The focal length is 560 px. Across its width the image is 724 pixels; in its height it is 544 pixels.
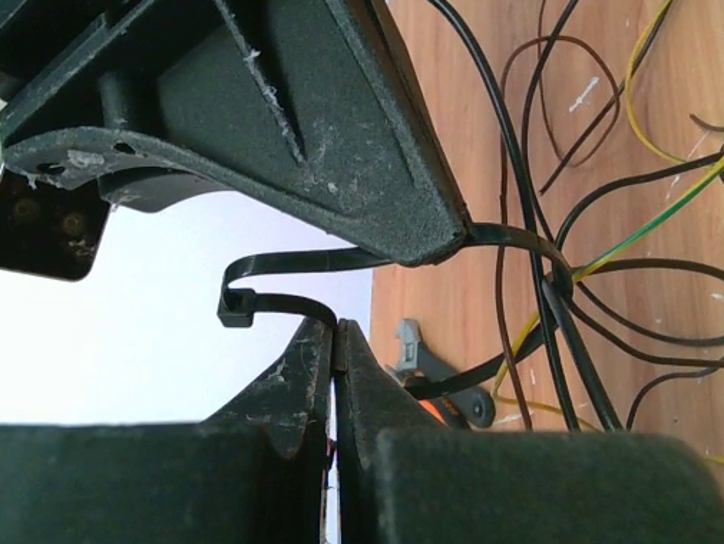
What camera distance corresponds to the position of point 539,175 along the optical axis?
1.112 ft

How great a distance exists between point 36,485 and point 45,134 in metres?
0.130

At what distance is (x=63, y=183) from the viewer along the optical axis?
154 mm

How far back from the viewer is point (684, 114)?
0.235 m

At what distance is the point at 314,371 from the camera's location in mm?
101

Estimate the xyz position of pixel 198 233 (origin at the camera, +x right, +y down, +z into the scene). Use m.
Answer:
(-0.195, -0.046, 0.658)

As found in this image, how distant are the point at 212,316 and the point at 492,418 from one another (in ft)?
1.254

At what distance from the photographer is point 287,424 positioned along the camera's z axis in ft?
0.252

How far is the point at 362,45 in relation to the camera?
0.343ft

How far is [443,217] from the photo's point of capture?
0.099 meters

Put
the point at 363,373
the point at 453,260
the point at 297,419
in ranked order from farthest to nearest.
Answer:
the point at 453,260 → the point at 363,373 → the point at 297,419

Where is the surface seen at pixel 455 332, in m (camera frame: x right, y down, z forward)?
(0.071, 0.046, 0.434)

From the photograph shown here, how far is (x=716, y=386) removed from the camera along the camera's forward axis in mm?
208

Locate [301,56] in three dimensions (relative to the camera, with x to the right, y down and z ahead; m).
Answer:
(-0.013, -0.045, 0.116)

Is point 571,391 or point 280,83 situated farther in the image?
point 571,391

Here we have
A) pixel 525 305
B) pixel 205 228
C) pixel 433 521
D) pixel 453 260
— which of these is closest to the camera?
pixel 433 521

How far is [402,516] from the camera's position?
3.1cm

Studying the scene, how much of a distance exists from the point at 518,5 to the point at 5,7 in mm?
348

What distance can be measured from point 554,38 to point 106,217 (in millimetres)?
279

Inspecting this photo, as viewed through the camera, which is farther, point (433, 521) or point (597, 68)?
point (597, 68)

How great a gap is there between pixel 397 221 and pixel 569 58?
270 mm

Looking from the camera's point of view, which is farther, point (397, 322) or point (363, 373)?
point (397, 322)

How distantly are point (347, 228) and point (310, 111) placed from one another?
0.027m
